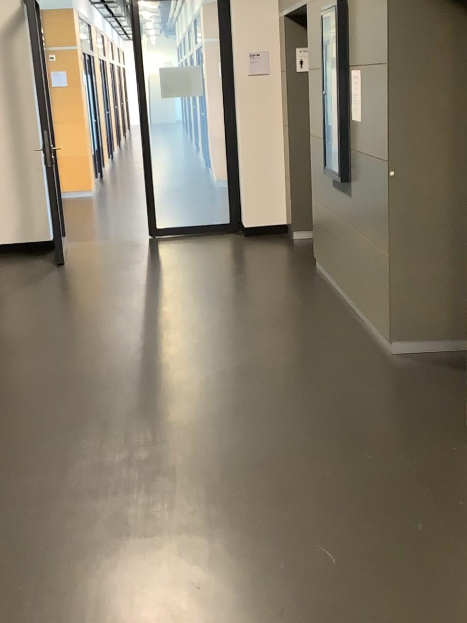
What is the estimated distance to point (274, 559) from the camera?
104 inches

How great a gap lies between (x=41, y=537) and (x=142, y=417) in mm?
989

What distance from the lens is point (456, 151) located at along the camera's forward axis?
408 cm

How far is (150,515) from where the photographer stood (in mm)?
2927

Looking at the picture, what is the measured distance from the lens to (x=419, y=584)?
2.48 m

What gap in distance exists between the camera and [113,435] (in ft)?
11.7

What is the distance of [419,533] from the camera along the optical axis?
2.74 m

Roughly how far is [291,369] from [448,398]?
2.79 ft

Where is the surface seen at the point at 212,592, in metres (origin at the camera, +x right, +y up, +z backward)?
(-0.07, -0.87, -2.50)

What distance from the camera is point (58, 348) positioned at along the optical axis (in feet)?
15.5

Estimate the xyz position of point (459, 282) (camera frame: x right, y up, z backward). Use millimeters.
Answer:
(1254, 162, -4322)

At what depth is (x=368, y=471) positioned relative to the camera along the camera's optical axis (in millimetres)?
3146

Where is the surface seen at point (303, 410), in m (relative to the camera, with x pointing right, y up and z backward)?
(0.33, -0.46, -3.74)

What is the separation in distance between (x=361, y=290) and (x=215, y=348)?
3.21 ft

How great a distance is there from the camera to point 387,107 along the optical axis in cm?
402
